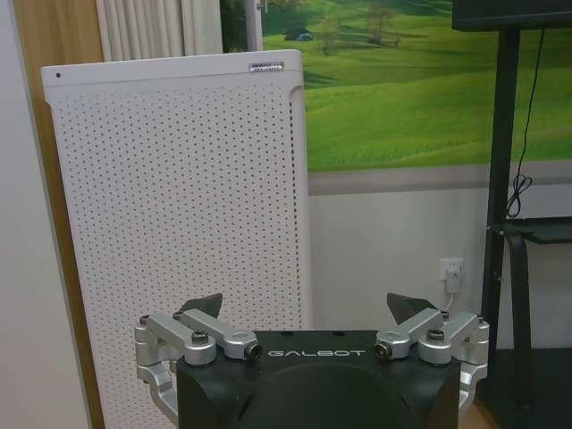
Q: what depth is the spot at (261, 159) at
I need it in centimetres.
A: About 75.1 centimetres
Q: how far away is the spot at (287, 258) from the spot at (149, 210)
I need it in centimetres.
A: About 32.8 centimetres
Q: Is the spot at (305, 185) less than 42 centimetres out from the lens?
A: Nope
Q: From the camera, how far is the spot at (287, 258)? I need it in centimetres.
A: About 79.2 centimetres
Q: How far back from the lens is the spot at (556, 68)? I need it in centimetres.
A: About 114.6 centimetres
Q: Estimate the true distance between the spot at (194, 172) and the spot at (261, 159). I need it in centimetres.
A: About 15.0 centimetres
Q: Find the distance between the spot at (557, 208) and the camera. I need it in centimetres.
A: About 123.8 centimetres
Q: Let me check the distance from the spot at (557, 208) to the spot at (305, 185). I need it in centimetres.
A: About 103.1 centimetres
